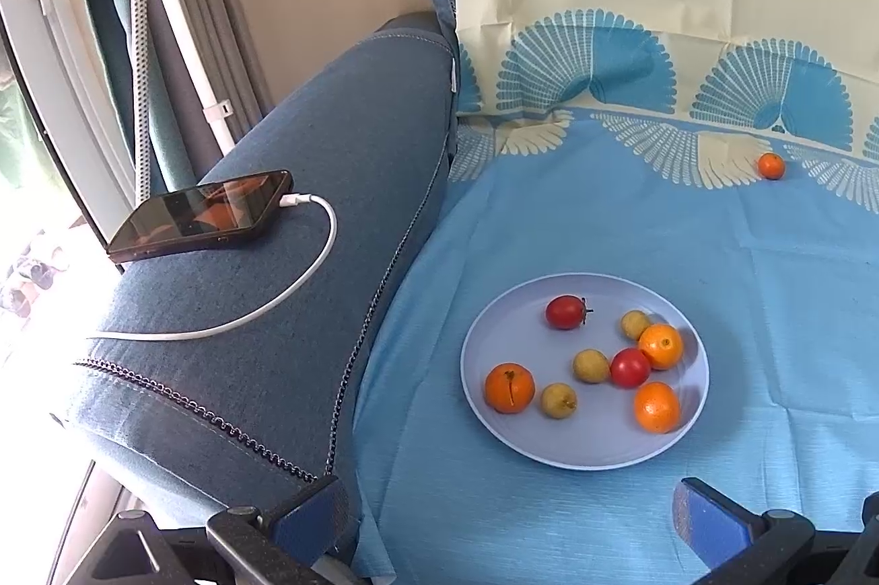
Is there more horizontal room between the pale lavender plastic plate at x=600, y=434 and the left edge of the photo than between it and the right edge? yes
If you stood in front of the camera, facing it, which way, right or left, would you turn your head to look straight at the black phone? right
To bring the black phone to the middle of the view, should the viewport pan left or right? left
